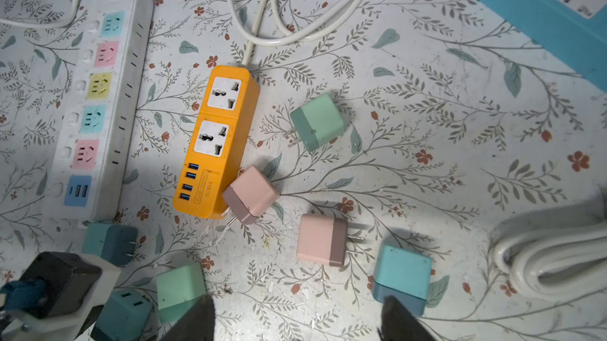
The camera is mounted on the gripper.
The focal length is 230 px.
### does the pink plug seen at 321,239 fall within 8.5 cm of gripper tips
no

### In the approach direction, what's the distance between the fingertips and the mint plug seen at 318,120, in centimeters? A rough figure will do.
17 cm

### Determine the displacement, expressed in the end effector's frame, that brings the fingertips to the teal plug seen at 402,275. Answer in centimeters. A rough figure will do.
right: 9 cm, down: 7 cm, forward: 8 cm

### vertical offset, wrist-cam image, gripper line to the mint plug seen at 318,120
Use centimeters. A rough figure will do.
up: 3 cm

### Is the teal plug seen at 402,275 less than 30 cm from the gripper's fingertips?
yes

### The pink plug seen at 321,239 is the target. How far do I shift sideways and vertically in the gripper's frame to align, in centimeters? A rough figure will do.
right: 2 cm, down: 5 cm

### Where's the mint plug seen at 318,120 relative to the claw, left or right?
right

